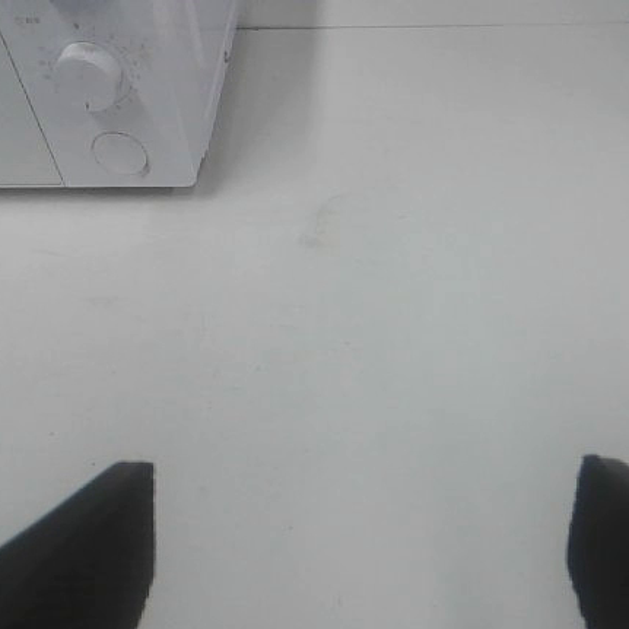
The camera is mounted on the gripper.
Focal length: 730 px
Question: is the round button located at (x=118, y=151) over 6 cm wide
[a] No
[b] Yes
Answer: [a]

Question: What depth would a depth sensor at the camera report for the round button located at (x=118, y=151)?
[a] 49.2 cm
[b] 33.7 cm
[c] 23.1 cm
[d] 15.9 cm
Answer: [a]

